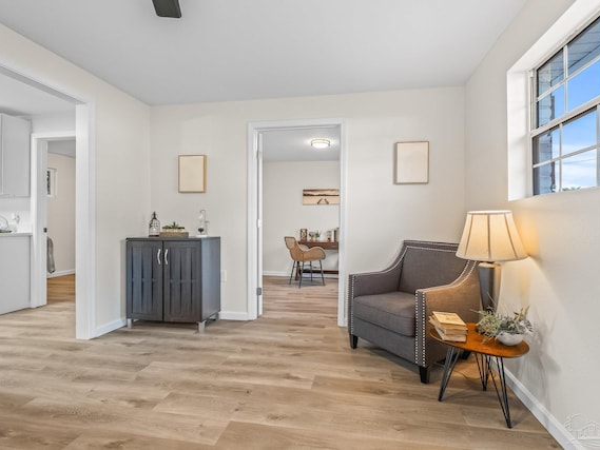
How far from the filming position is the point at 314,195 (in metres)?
7.10

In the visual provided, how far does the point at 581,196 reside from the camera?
1.64m

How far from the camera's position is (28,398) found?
2.05m

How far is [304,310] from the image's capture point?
14.1ft

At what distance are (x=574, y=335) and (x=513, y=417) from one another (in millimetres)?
607

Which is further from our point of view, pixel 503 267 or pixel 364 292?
pixel 364 292

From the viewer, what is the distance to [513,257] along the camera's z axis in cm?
206

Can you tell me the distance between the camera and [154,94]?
3614 mm

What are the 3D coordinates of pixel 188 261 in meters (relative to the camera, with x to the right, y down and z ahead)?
(-1.06, 0.35, 3.37)

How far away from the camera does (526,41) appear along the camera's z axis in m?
2.18

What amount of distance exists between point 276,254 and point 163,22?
5.26 metres

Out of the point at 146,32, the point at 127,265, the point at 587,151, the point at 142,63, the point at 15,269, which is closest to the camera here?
the point at 587,151

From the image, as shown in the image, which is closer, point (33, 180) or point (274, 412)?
point (274, 412)

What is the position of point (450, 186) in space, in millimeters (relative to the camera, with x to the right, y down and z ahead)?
(1438, -373, 3503)

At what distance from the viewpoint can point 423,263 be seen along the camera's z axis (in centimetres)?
312

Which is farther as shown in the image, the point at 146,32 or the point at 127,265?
the point at 127,265

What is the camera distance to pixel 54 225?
21.5ft

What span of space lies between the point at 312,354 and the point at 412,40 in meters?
2.46

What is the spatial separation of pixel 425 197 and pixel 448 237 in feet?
1.45

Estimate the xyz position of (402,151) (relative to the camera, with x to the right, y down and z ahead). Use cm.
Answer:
(99, -72, 354)

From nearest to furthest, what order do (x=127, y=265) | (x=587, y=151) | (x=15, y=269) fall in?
(x=587, y=151) → (x=127, y=265) → (x=15, y=269)

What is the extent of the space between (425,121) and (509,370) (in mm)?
2261

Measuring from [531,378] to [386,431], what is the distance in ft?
3.04
